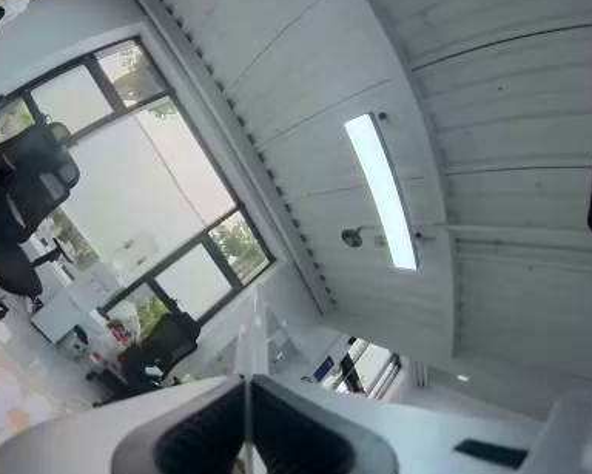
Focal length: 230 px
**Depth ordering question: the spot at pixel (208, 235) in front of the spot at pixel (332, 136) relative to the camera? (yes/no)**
No

